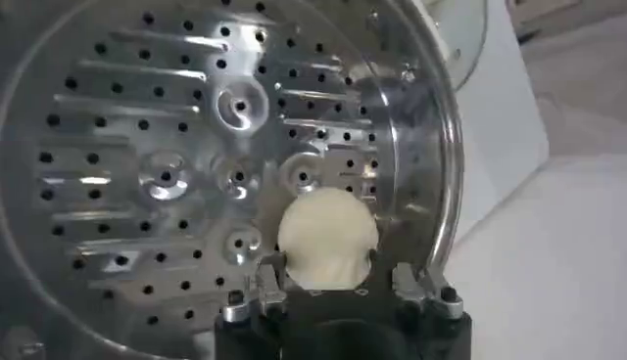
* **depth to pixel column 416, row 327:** 12.2 cm
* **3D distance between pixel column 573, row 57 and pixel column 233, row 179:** 114.1 cm
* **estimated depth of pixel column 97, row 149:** 20.4 cm
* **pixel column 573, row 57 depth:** 93.3 cm
